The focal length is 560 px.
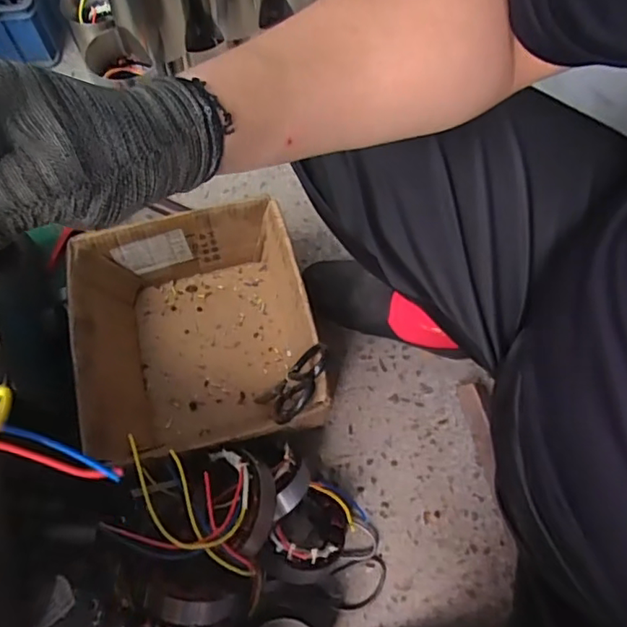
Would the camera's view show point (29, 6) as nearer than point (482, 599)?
No

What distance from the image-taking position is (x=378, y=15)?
293mm

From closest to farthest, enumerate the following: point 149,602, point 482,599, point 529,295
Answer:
point 529,295 < point 149,602 < point 482,599

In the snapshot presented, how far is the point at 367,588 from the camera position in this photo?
2.420 ft

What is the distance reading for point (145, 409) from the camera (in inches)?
30.19

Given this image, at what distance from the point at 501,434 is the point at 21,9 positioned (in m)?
1.006

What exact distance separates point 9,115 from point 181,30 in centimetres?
70.4

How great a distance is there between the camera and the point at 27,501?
0.647m

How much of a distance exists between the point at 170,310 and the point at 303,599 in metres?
0.413

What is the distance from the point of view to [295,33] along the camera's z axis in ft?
0.932

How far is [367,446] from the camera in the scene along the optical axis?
79.7 centimetres

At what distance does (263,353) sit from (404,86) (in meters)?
0.561

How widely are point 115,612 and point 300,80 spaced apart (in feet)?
2.188

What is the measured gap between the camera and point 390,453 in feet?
2.613

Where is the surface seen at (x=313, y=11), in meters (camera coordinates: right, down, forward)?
(0.000, -0.170, 0.293)

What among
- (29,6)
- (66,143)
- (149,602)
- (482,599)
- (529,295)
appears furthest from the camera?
(29,6)

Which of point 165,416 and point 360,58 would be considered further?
point 165,416

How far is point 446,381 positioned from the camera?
83.2 cm

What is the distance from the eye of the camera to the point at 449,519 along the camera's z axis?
0.772 meters

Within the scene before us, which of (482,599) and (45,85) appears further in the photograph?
(482,599)

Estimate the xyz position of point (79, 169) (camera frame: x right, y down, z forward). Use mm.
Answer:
(-90, -55, 200)

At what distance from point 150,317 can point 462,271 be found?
525 millimetres

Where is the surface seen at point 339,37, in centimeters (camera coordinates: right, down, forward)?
(1.4, -15.2, 29.0)
